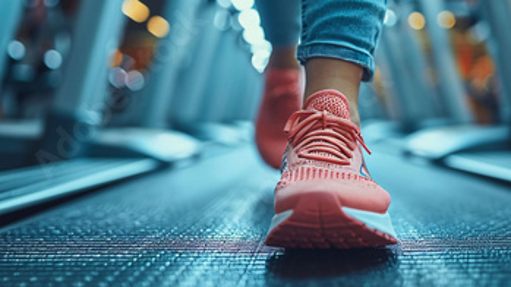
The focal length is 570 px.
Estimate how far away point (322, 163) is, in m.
0.496
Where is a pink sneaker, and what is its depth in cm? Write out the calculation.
Pixel: (327, 183)
Opposite edges: (316, 92), (336, 246)
Span in the image = √((336 - 316)² + (246 - 92)²) = 155 px
Physical span ≈ 12.5 cm
Distance from the camera = focal length × physical span / span in the image = 570 × 12.5 / 155 = 46.0 cm
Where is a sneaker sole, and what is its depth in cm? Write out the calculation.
Pixel: (328, 226)
Opposite edges: (271, 223), (393, 229)
Span in the image = √((393 - 271)² + (229 - 223)²) = 122 px
Physical span ≈ 9.4 cm
Distance from the camera = focal length × physical span / span in the image = 570 × 9.4 / 122 = 43.9 cm
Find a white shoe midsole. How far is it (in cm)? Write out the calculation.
Pixel: (355, 214)
Opposite edges: (274, 217), (391, 221)
Span in the image = √((391 - 274)² + (221 - 217)²) = 117 px
Physical span ≈ 9.4 cm
Distance from the camera = focal length × physical span / span in the image = 570 × 9.4 / 117 = 45.8 cm
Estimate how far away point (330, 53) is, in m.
0.529
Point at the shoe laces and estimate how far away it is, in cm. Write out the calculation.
Pixel: (324, 136)
Opposite edges: (286, 126), (371, 153)
Span in the image = √((371 - 286)² + (153 - 126)²) = 89 px
Physical span ≈ 8.1 cm
Distance from the camera = focal length × physical span / span in the image = 570 × 8.1 / 89 = 51.9 cm
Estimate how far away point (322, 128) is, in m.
0.522
